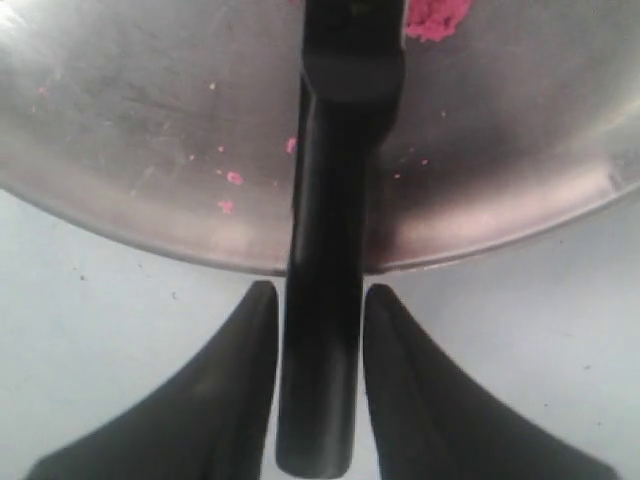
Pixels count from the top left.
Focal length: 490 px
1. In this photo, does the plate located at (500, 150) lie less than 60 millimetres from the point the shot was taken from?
No
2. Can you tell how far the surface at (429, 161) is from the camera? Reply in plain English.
In camera coordinates, the surface at (429, 161) has a depth of 126 millimetres.
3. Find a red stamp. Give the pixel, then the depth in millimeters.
I can't answer that: there isn't a red stamp in the photo.
